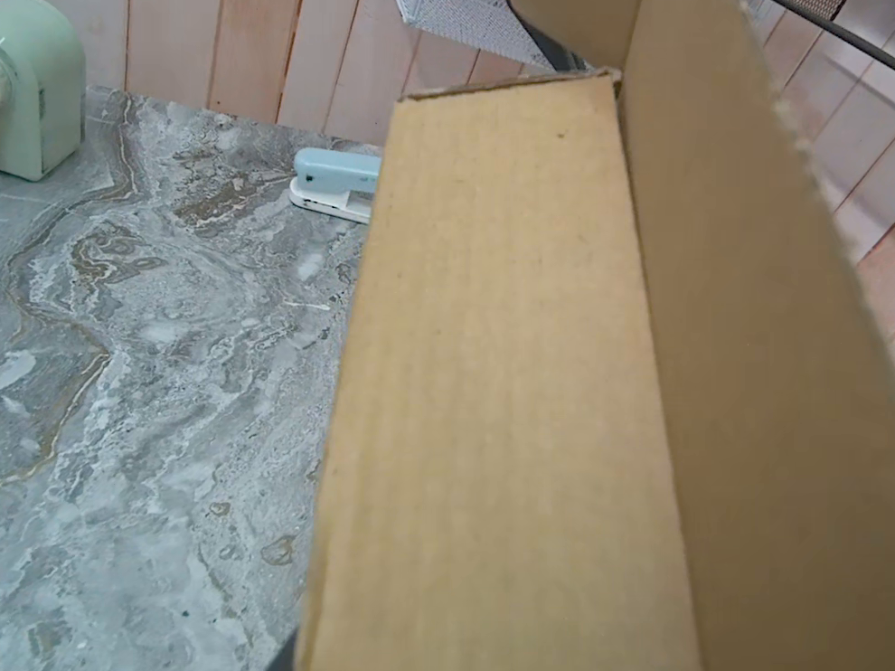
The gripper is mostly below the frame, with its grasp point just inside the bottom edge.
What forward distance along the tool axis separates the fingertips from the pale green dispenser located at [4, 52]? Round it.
0.29 metres
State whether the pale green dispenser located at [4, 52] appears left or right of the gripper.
left
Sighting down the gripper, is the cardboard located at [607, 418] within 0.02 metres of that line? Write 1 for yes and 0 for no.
0
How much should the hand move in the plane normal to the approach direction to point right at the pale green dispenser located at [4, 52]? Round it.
0.28 metres to the left and 0.05 metres up
